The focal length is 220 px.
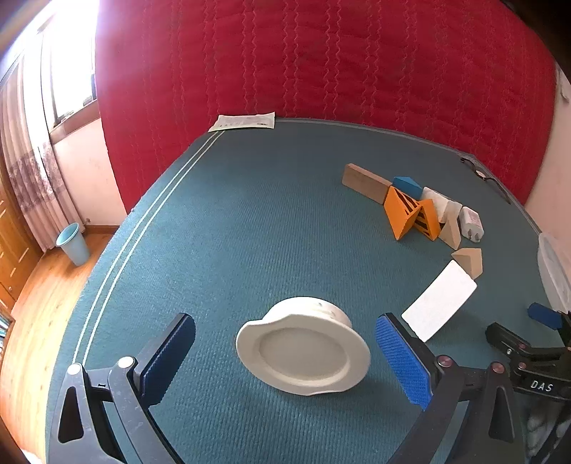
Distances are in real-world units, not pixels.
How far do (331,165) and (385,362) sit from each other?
0.890 feet

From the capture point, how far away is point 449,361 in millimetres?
60

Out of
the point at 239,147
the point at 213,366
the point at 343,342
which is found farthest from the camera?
the point at 239,147

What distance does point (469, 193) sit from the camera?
11.64 inches

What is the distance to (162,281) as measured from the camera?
167mm

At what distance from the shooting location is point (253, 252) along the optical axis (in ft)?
0.63

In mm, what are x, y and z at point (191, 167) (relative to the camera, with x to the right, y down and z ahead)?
(-147, -129, 303)

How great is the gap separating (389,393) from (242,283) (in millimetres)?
135

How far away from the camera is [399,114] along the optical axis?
0.45 metres

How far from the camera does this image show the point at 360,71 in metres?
0.39

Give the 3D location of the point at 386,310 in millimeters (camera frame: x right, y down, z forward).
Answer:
(77, 46, 154)

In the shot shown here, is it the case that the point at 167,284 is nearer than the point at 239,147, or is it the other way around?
the point at 167,284

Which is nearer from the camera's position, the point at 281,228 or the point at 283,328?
the point at 283,328

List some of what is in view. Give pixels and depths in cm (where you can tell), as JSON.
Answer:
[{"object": "blue bin", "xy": [72, 244]}, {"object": "paper sheet", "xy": [244, 121], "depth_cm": 44.1}, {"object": "red quilted backdrop", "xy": [321, 63], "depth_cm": 38.2}]

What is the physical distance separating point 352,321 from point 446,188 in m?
0.31

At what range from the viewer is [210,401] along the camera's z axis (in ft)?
0.35

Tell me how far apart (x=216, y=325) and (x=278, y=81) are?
21.22 inches

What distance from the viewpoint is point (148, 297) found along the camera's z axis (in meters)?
0.15
